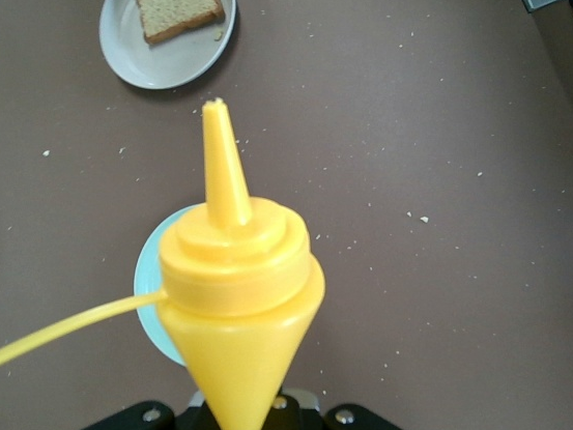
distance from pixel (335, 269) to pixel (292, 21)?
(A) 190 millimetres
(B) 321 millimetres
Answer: B
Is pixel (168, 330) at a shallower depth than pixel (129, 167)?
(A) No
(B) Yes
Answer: B
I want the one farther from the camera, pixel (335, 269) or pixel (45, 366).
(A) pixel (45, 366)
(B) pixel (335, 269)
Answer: A
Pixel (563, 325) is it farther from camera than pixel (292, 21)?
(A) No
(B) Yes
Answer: A
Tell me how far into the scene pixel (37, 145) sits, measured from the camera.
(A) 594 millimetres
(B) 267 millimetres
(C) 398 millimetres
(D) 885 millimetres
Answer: A
